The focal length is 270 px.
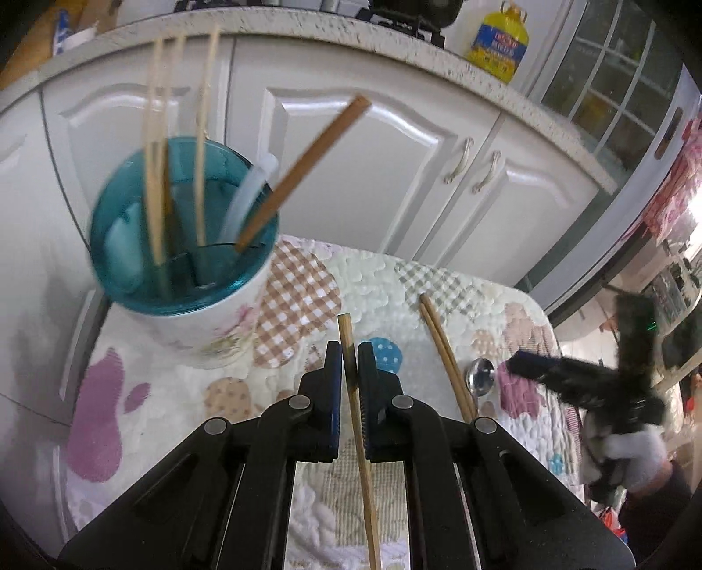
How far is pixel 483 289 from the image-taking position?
1.124ft

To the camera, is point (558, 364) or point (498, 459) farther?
point (558, 364)

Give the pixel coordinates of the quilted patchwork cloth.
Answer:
(382,281)

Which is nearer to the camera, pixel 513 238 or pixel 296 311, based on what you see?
pixel 296 311

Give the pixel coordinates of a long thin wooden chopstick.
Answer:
(358, 420)

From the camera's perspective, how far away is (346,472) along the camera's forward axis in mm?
175

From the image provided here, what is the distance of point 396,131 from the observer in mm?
384

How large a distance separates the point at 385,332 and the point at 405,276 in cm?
8.1

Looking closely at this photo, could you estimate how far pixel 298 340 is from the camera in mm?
235

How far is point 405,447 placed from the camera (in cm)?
6.8

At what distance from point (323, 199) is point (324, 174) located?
5.6 cm

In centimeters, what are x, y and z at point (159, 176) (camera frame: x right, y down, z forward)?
(-12.6, -7.4, 13.9)

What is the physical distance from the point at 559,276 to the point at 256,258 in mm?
881

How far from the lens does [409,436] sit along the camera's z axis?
0.224 ft

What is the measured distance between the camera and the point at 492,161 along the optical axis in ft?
1.407

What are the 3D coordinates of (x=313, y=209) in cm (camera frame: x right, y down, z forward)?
(-6.6, -15.0, 50.8)

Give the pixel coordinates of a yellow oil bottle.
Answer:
[497,44]

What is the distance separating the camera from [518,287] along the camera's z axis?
0.821 m

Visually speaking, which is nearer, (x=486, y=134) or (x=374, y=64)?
(x=374, y=64)

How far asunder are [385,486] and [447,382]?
120mm

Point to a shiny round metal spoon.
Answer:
[480, 376]
